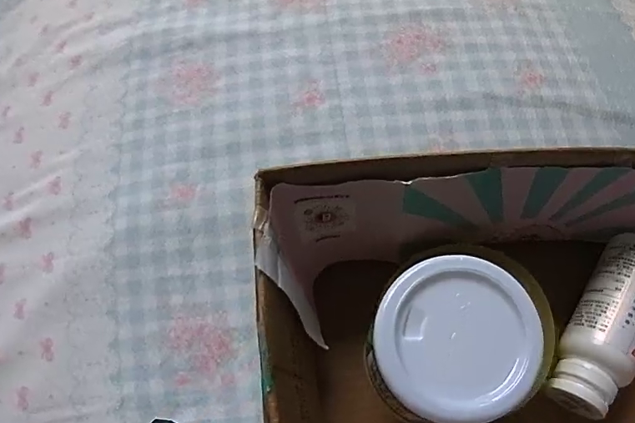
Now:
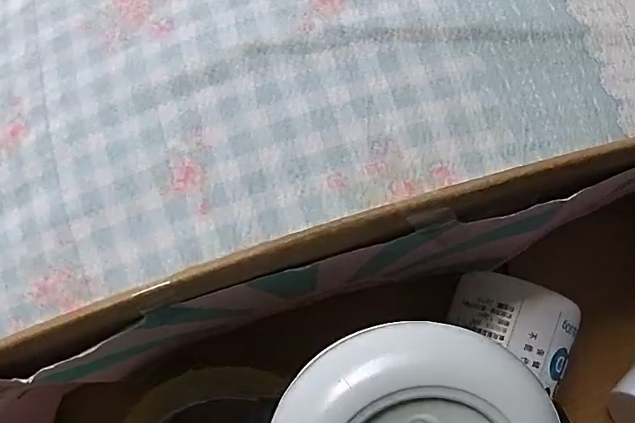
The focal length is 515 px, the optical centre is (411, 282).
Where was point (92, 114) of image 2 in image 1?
[376, 105]
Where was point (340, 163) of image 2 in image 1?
hidden
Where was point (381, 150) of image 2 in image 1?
hidden
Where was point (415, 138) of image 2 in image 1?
hidden
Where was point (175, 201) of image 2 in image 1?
hidden
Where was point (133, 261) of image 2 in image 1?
hidden
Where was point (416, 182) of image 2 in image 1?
hidden
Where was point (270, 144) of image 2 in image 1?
hidden
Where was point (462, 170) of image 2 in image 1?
hidden
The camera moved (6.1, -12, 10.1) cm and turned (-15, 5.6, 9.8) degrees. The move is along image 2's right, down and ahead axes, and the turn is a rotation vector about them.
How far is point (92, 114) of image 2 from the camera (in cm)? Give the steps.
Same point in image 1: (376, 105)
Lens distortion: too large to triangulate
Estimated depth ~ 18.9 cm
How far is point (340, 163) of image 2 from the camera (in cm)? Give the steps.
Same point in image 1: hidden, so can't triangulate
Estimated depth ~ 20.6 cm
